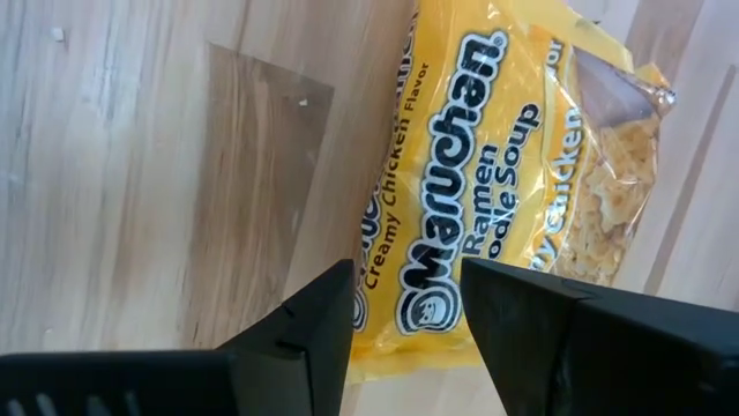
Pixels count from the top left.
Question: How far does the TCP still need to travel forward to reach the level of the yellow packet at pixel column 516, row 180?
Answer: The yellow packet at pixel column 516, row 180: 2.5 cm.

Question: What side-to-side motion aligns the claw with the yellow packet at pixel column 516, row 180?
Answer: Probably 3.8 cm to the right.

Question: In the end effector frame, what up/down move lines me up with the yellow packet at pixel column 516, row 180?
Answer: 2.2 cm up.

